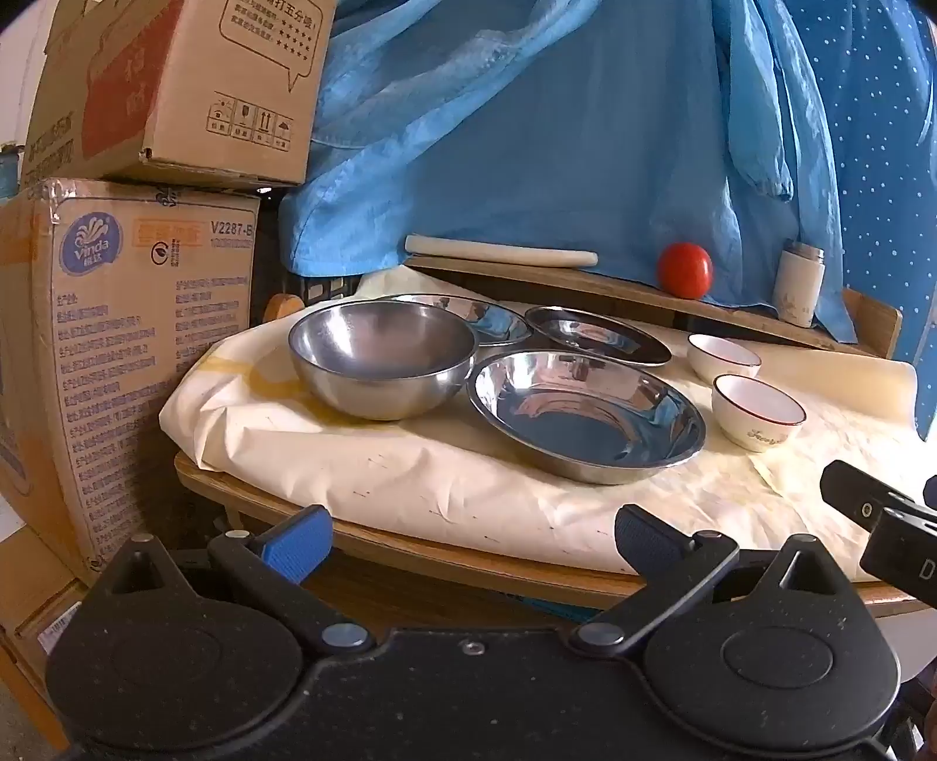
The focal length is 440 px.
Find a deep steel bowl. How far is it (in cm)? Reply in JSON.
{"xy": [379, 360], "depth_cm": 29.6}
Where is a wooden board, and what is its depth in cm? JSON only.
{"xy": [440, 561], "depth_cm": 19.0}
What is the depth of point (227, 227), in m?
0.28
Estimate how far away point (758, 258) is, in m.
0.47
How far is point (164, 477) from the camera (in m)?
0.26
